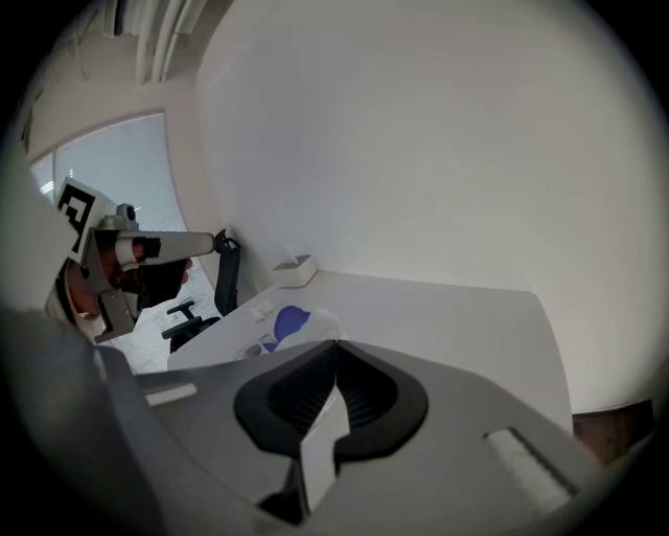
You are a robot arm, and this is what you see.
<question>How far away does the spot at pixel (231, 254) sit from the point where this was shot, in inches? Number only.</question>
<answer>35</answer>
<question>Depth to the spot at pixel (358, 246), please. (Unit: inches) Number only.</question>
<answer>18</answer>
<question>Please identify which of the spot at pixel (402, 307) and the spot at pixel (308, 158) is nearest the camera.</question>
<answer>spot at pixel (402, 307)</answer>
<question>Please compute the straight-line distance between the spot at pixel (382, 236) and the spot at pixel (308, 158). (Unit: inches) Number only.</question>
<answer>12</answer>
